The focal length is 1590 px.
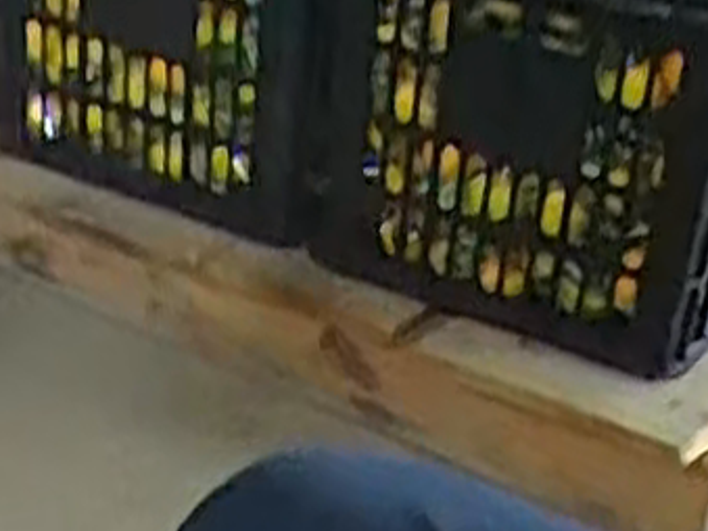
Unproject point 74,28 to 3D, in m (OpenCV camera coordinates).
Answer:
(-0.300, -0.253, 1.717)

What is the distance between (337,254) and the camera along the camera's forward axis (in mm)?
1526

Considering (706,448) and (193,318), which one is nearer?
(706,448)

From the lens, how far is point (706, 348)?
1.40 metres

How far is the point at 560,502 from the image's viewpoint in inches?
49.72

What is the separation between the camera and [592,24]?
1.30 m

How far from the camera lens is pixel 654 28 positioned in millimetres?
1269

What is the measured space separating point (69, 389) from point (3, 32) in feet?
1.82

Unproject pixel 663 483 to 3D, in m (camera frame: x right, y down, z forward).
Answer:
(0.247, 0.174, 1.267)

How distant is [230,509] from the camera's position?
1.722ft

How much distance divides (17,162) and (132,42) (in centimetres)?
18.0

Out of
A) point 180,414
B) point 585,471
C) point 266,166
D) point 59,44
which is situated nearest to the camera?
point 585,471

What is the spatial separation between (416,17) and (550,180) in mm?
187

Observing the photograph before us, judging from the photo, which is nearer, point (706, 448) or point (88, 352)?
point (706, 448)

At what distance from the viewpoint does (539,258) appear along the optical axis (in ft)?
4.56

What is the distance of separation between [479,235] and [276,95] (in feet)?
0.84

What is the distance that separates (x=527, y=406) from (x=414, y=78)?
1.056ft

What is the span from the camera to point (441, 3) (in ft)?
4.61

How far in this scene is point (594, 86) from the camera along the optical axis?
1316 mm

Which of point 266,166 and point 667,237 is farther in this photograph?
point 266,166

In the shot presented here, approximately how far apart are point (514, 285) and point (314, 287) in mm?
184

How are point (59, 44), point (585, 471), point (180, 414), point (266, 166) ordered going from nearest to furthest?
point (585, 471)
point (180, 414)
point (266, 166)
point (59, 44)

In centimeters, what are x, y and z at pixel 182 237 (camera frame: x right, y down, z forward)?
(-16.3, -2.7, 151.9)
